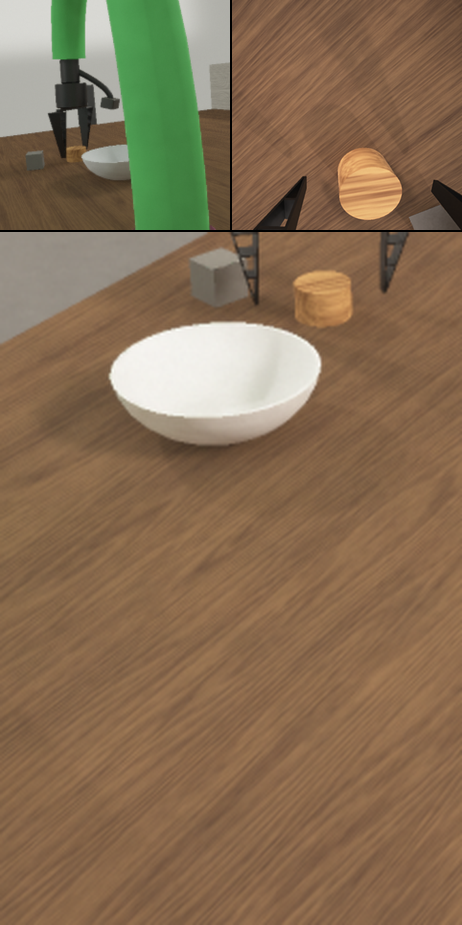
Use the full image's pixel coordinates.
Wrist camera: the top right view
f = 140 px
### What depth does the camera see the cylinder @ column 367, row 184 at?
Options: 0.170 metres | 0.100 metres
0.100 metres

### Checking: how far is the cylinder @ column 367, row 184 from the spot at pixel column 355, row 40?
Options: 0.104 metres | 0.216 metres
0.104 metres

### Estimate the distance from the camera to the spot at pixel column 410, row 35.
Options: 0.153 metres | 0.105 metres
0.105 metres

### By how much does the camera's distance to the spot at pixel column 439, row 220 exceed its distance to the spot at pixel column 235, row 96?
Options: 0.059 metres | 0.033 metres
0.033 metres

